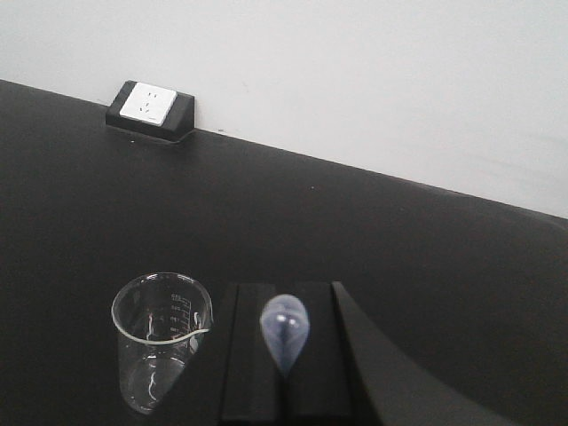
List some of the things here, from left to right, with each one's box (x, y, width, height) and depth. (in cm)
1. black power outlet box: [106, 81, 88, 61]; 83.4 cm
2. clear glass beaker: [111, 272, 102, 142]; 39.0 cm

